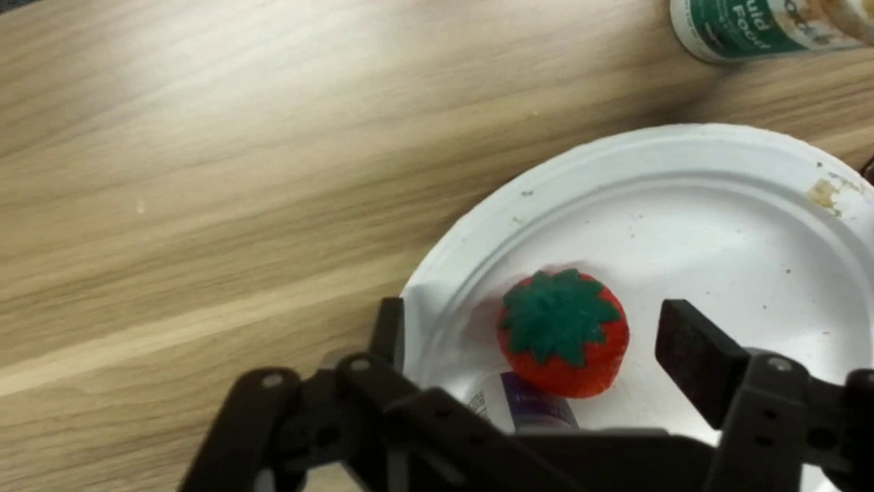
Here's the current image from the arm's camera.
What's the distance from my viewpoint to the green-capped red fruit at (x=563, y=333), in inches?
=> ~6.4 in.
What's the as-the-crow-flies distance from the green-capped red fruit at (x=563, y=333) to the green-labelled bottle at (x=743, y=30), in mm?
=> ~101 mm.
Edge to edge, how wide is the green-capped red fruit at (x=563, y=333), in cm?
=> ~4.4 cm.
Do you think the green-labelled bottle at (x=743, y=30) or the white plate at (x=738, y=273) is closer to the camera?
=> The green-labelled bottle.
